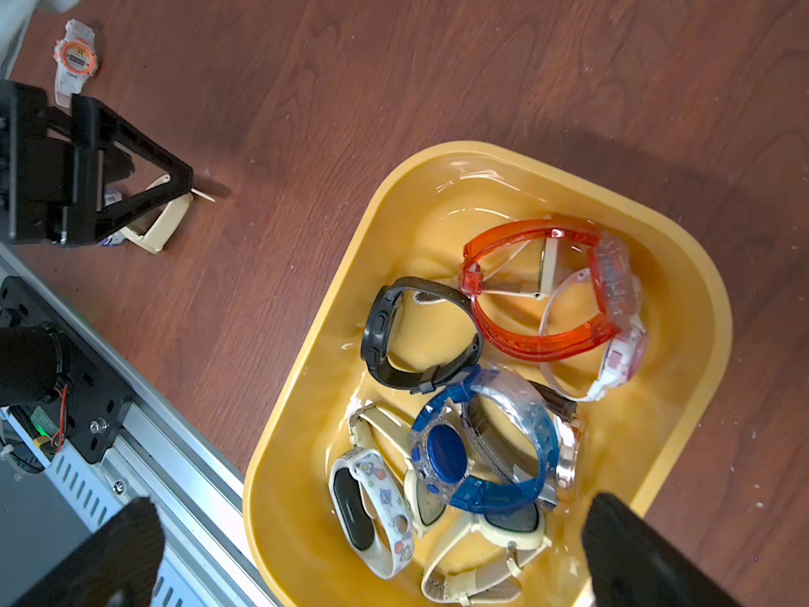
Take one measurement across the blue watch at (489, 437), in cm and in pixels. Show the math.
Actual size ≈ 7.8 cm
Opposite edges: (448, 502), (526, 381)
Size in pixels = √((526 - 448)² + (502 - 381)²) = 144 px
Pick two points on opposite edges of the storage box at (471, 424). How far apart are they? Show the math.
Actual size ≈ 17.2 cm
Opposite edges: (302, 345), (647, 508)
Size in pixels = √((647 - 302)² + (508 - 345)²) = 382 px
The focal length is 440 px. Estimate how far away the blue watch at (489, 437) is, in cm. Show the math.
Depth = focal length · actual size / size in pixels = 440 · 7.8 / 144 = 23.8 cm
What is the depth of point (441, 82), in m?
0.284
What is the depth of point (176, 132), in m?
0.360
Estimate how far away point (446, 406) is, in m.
0.245
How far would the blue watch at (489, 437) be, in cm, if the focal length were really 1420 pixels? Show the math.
Depth = focal length · actual size / size in pixels = 1420 · 7.8 / 144 = 76.9 cm
